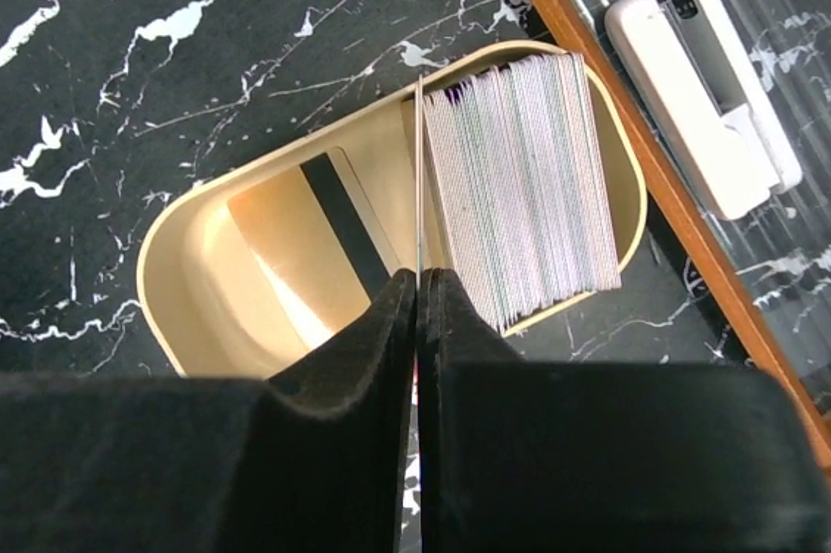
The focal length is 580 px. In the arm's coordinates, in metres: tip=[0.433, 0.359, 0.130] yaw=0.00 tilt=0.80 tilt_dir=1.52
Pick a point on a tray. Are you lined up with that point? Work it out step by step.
Tray: pixel (172, 252)
Going straight down, the gripper lands at: (413, 232)
Error right in the image ≈ -0.094 m
Error up in the image ≈ -0.005 m
Image right, in the arm's axes = (cos(yaw), sin(yaw)) = (cos(0.00), sin(0.00)) = (1.000, 0.000)
Image up, in the arm's axes = (-sin(yaw), cos(yaw)) = (0.000, 1.000)
Move = error right × image right + error up × image up = -0.094 × (1.000, 0.000) + (-0.005) × (0.000, 1.000) = (-0.094, -0.005) m
Goal = tip + move = (0.433, 0.359) + (-0.094, -0.005) = (0.339, 0.354) m
Distance to move = √((-0.094)² + (-0.005)²) = 0.094 m
Lined up (within 0.02 m)? 0.094 ≥ 0.02, so no
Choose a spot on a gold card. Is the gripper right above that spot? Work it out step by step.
Gold card: pixel (297, 237)
Going straight down, the gripper lands at: (413, 232)
Error right in the image ≈ -0.049 m
Error up in the image ≈ -0.002 m
Image right, in the arm's axes = (cos(yaw), sin(yaw)) = (cos(0.00), sin(0.00)) = (1.000, 0.000)
Image up, in the arm's axes = (-sin(yaw), cos(yaw)) = (0.000, 1.000)
Move = error right × image right + error up × image up = -0.049 × (1.000, 0.000) + (-0.002) × (0.000, 1.000) = (-0.049, -0.002) m
Goal = tip + move = (0.433, 0.359) + (-0.049, -0.002) = (0.384, 0.357) m
Distance to move = √((-0.049)² + (-0.002)²) = 0.049 m
Lined up (within 0.02 m)? 0.049 ≥ 0.02, so no
